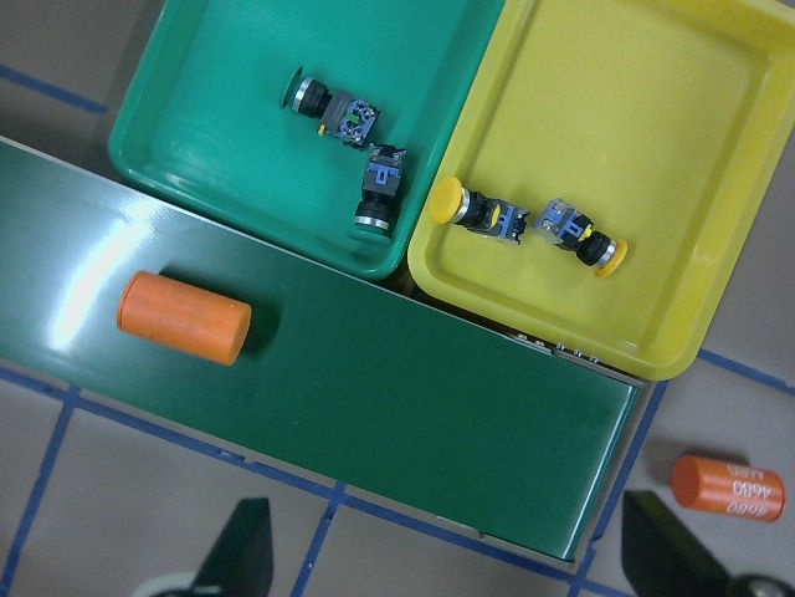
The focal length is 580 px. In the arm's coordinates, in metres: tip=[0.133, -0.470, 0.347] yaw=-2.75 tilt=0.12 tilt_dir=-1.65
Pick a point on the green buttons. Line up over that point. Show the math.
Green buttons: pixel (379, 185)
Going straight down, the gripper lands at: (398, 372)
Error right in the image ~ -0.011 m
Error up in the image ~ 0.147 m
Image right, in the arm's axes = (cos(yaw), sin(yaw)) = (cos(-2.75), sin(-2.75)) = (-0.924, -0.382)
Image up, in the arm's axes = (-sin(yaw), cos(yaw)) = (0.382, -0.924)
Move = error right * image right + error up * image up = -0.011 * (-0.924, -0.382) + 0.147 * (0.382, -0.924) = (0.066, -0.132) m
New position = tip + move = (0.133, -0.470) + (0.066, -0.132) = (0.199, -0.602) m
Distance to move = sqrt(0.066**2 + (-0.132)**2) = 0.148 m
Already lined up (within 0.02 m)? 0.148 >= 0.02, so no
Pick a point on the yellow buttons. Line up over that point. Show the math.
Yellow buttons: pixel (480, 210)
Going straight down, the gripper lands at: (398, 372)
Error right in the image ~ 0.069 m
Error up in the image ~ 0.124 m
Image right, in the arm's axes = (cos(yaw), sin(yaw)) = (cos(-2.75), sin(-2.75)) = (-0.924, -0.382)
Image up, in the arm's axes = (-sin(yaw), cos(yaw)) = (0.382, -0.924)
Move = error right * image right + error up * image up = 0.069 * (-0.924, -0.382) + 0.124 * (0.382, -0.924) = (-0.016, -0.141) m
New position = tip + move = (0.133, -0.470) + (-0.016, -0.141) = (0.117, -0.611) m
Distance to move = sqrt((-0.016)**2 + (-0.141)**2) = 0.142 m
Already lined up (within 0.02 m)? 0.142 >= 0.02, so no
